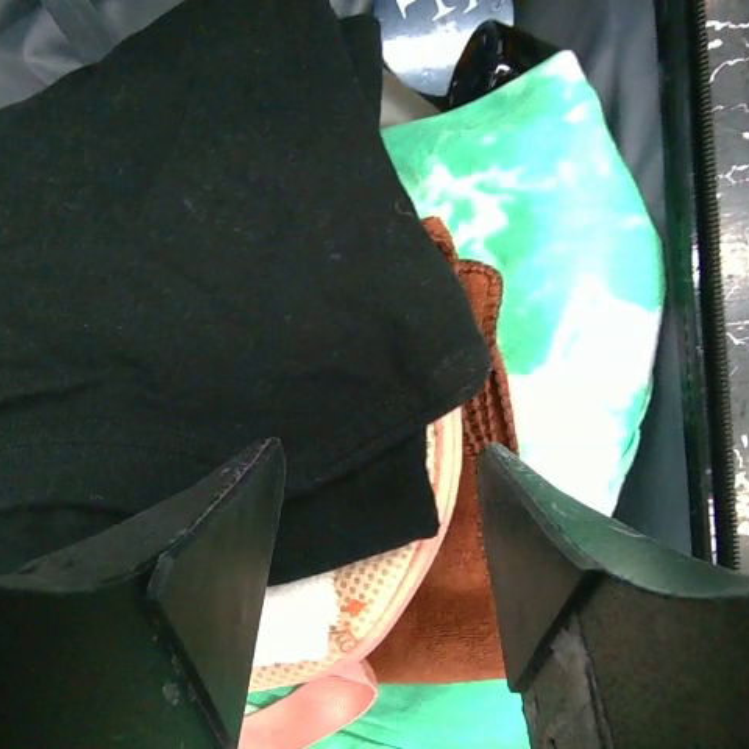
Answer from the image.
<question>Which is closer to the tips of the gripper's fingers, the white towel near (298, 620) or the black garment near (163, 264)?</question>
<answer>the white towel</answer>
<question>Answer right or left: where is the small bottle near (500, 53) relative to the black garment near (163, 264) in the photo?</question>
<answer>right</answer>
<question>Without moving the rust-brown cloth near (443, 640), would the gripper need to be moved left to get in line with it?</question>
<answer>no</answer>
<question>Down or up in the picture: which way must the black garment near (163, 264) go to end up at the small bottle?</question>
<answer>up</answer>
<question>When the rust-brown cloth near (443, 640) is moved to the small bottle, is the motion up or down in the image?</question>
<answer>up</answer>
